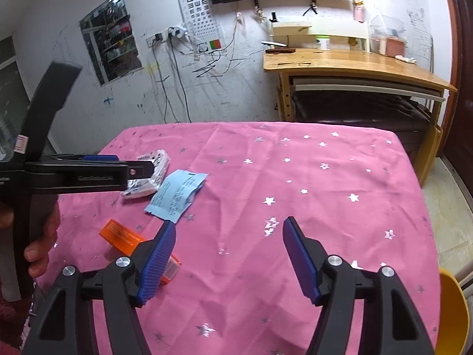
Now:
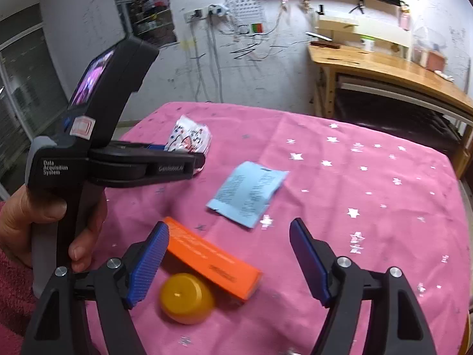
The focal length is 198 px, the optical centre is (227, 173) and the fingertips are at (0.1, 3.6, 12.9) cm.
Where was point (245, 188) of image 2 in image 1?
[170, 192]
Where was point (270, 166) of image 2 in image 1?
[196, 171]
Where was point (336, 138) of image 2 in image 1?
[262, 137]
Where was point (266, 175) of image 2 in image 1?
[190, 178]
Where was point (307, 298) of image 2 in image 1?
[220, 278]
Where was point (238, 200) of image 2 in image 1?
[166, 202]
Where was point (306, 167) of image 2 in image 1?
[229, 167]
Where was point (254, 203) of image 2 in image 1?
[176, 202]
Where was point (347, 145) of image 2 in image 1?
[274, 141]
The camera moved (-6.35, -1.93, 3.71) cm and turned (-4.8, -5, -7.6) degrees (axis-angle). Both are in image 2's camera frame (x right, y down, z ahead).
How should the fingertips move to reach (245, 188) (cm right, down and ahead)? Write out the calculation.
In image 1: (170, 192)
Lens distortion: small
With the camera's turn undone = (170, 192) rotated by (4.8, 5, 7.6) degrees = (188, 169)
Disparity in x = 188 - 245 = -57 px
Pixels from centre = 188 - 227 = -39 px
Depth = (focal length * move right - pixels from centre * move ahead) / disparity = (198 * (-6.35) - (-39) * 3.71) / (-57) = (-1257.3 - (-144.69)) / (-57) = -1112.61 / (-57) = 19.5 cm
Right of the camera = (x - centre x) * depth / focal length = (245 - 227) * 19.5 / 198 = 1.8 cm
Down from the camera = (y - centre y) * depth / focal length = (188 - 173) * 19.5 / 198 = 1.5 cm
From the fingertips = (right, down, depth) - fingertips = (1.8, 1.5, 19.5) - (0.1, 3.6, 12.9) = (1.7, -2.1, 6.6) cm
Between the fingers? no
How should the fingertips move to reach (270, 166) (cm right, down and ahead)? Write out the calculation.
In image 1: (196, 171)
Lens distortion: small
With the camera's turn undone = (196, 171) rotated by (4.8, 5, 7.6) degrees = (215, 152)
Disparity in x = 215 - 270 = -55 px
Pixels from centre = 215 - 227 = -12 px
Depth = (focal length * move right - pixels from centre * move ahead) / disparity = (198 * (-6.35) - (-12) * 3.71) / (-55) = (-1257.3 - (-44.52)) / (-55) = -1212.78 / (-55) = 22.1 cm
Right of the camera = (x - centre x) * depth / focal length = (270 - 227) * 22.1 / 198 = 4.8 cm
Down from the camera = (y - centre y) * depth / focal length = (166 - 173) * 22.1 / 198 = -0.8 cm
From the fingertips = (right, down, depth) - fingertips = (4.8, -0.8, 22.1) - (0.1, 3.6, 12.9) = (4.7, -4.4, 9.2) cm
Between the fingers? no
